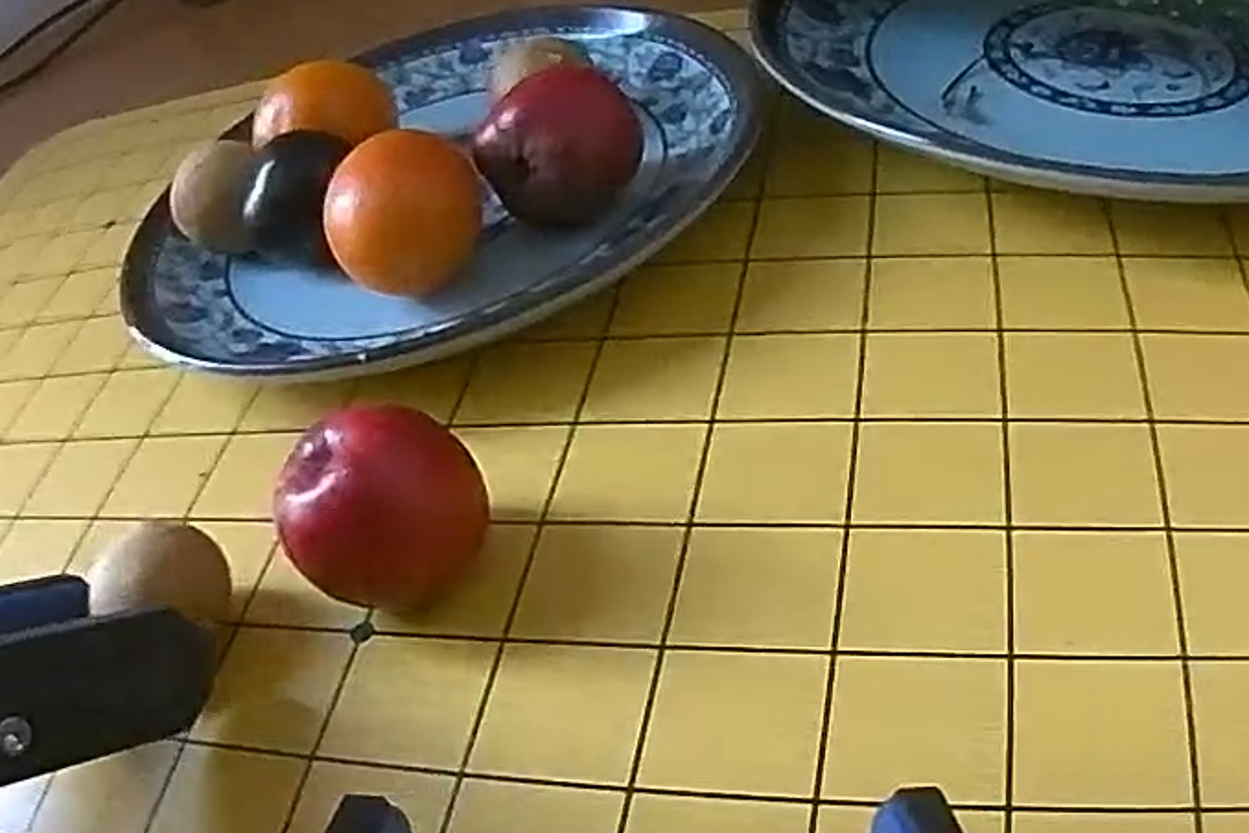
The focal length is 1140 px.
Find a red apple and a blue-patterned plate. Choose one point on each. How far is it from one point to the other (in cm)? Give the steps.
Red apple: pixel (384, 500), depth ≈ 15.0 cm
Blue-patterned plate: pixel (1038, 93), depth ≈ 22.6 cm
Offset across the image ≈ 15.2 cm
Depth offset = 22.6 - 15.0 = 7.6 cm
Distance = sqrt(offset across the image^2 + depth offset^2) = sqrt(15.2^2 + 7.6^2) = 17.0 cm
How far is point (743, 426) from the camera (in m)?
0.18
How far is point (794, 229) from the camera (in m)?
0.22
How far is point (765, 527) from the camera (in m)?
0.17
